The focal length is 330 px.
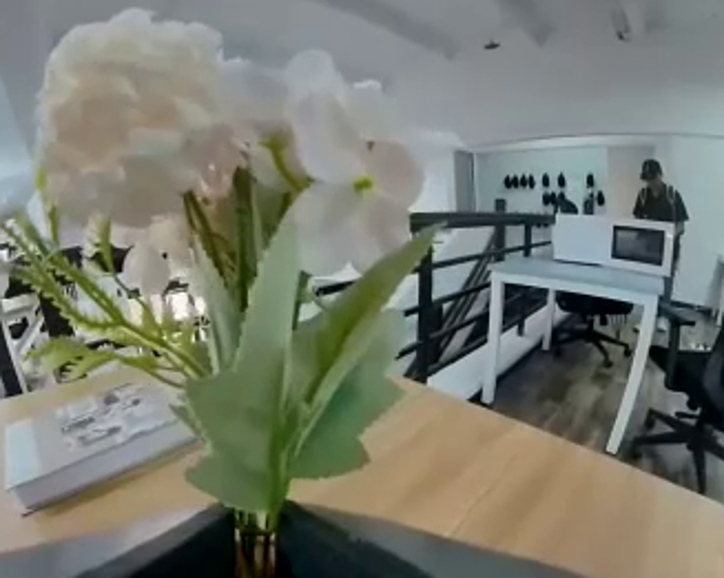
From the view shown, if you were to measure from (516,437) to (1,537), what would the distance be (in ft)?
1.881

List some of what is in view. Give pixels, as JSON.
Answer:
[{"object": "flowers", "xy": [191, 136]}, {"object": "tabletop", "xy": [612, 534]}]

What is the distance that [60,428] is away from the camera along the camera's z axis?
268mm

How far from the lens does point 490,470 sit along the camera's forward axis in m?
0.327

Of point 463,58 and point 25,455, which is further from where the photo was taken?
point 463,58

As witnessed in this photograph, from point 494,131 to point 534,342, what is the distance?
14.190ft

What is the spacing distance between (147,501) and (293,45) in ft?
17.546

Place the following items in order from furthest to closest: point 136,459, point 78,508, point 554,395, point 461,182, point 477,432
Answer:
point 461,182 → point 554,395 → point 477,432 → point 136,459 → point 78,508

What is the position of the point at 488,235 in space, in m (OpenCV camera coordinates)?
(1.973, -0.836, 5.408)

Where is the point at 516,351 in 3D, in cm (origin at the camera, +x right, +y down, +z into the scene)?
(109.8, 40.2, 235.9)

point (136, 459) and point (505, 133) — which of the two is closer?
point (136, 459)

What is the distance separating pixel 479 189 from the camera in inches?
279.36

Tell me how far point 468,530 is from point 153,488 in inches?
11.96

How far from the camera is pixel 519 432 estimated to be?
1.279ft

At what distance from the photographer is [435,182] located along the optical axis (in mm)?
6449

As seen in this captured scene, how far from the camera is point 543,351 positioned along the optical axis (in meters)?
2.567

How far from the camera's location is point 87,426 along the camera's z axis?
28.0cm

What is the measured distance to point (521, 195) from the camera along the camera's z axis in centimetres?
667.1
